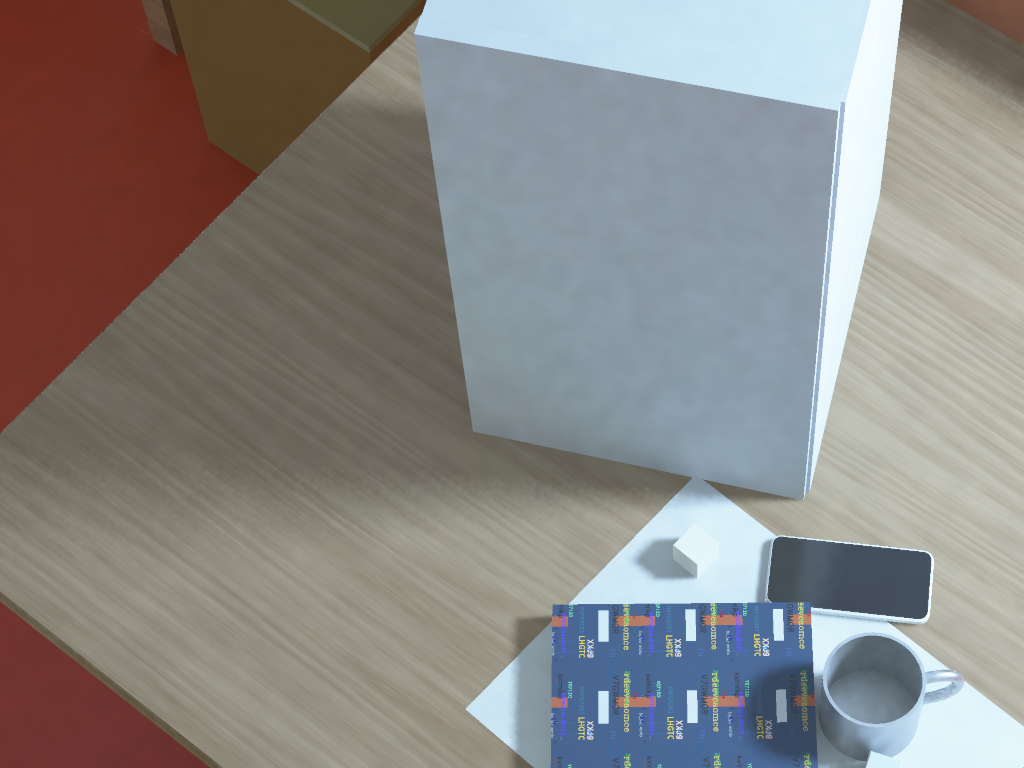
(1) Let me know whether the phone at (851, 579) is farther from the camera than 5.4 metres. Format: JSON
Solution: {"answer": false}
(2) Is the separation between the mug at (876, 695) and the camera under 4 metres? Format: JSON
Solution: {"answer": true}
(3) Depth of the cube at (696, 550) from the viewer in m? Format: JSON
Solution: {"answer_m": 2.29}
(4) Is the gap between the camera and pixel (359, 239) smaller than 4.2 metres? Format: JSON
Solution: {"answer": true}
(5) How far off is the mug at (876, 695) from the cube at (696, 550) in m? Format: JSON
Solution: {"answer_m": 0.20}
